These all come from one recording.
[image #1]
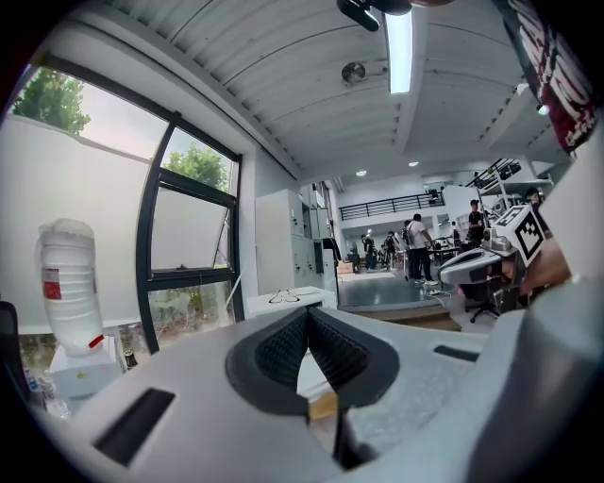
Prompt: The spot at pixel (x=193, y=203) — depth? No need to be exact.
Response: Looks like 1.2 m.

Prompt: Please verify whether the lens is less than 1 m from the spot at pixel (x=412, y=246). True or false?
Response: false

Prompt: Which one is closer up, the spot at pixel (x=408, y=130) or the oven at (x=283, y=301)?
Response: Going with the oven at (x=283, y=301).

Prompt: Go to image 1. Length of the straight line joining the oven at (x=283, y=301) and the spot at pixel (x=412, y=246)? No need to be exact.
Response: 3.2 m or so.

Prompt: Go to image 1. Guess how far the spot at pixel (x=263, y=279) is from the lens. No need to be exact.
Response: About 1.3 m.

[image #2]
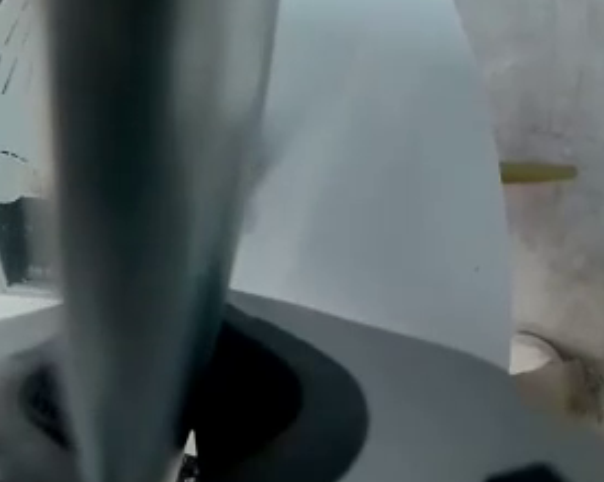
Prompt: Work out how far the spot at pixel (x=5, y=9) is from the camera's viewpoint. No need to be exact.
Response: The camera is 0.2 m from the spot at pixel (x=5, y=9).

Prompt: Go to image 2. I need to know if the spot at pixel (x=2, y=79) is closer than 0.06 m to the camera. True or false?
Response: false

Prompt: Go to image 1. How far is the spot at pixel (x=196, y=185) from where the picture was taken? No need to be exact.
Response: It's about 1.1 m away.

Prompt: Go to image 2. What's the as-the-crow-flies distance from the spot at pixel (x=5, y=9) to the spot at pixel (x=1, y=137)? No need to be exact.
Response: Best guess: 0.2 m.

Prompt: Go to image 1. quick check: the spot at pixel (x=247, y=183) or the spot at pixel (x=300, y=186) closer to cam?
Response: The closer one is the spot at pixel (x=247, y=183).

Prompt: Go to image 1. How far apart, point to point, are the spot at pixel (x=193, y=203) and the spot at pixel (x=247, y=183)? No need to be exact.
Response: About 0.6 m.

